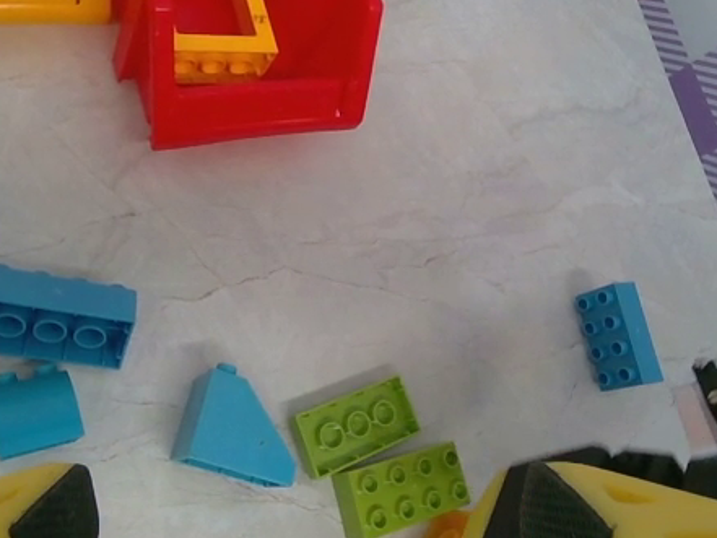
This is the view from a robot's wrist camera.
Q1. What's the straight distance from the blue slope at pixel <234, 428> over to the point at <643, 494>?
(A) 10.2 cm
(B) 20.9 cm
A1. B

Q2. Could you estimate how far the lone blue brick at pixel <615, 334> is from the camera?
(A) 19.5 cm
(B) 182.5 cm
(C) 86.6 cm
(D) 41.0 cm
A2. D

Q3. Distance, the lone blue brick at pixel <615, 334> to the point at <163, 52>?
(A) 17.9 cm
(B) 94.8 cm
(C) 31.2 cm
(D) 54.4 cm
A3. C

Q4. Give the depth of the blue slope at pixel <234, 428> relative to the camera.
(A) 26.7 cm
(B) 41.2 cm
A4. A

